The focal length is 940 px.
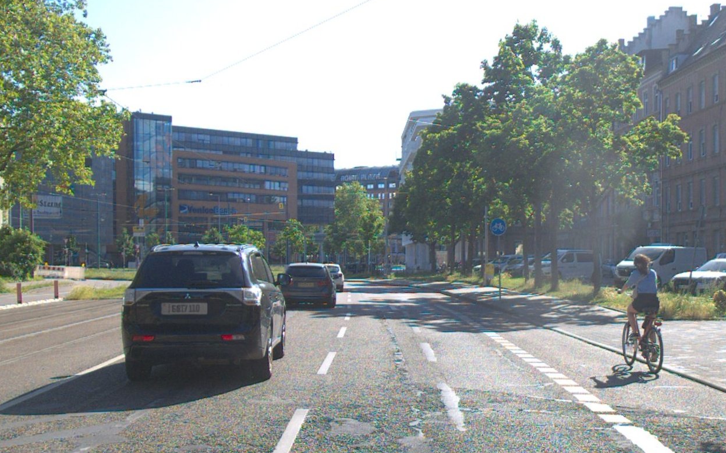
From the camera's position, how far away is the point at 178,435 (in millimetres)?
8570

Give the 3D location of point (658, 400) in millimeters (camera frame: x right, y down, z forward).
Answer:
(3432, 1923, 10623)

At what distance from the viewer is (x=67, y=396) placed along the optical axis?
11010mm

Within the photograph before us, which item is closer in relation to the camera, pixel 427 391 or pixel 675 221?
pixel 427 391

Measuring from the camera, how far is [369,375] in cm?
1259

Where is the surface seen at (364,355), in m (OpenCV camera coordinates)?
(0.02, 1.98, 15.15)

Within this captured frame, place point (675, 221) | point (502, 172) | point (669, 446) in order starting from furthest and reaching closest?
point (675, 221) > point (502, 172) > point (669, 446)

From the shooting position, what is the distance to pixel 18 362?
48.6 ft

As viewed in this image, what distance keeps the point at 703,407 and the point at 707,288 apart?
67.7 ft

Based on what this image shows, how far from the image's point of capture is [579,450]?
7.79 meters

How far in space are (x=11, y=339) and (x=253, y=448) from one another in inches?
484

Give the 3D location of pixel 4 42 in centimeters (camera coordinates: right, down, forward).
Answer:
(-1220, -598, 3361)

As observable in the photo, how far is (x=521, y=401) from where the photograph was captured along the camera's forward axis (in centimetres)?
1039

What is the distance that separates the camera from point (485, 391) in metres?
11.2

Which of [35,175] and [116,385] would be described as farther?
[35,175]

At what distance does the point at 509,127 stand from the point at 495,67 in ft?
30.5

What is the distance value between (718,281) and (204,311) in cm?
2273

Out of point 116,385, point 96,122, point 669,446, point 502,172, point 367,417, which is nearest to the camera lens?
point 669,446

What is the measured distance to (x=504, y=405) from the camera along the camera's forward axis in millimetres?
10215

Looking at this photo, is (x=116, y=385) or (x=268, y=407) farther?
(x=116, y=385)

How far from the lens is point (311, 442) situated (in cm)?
817

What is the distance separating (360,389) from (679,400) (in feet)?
12.3

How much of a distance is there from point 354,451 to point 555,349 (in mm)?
9407
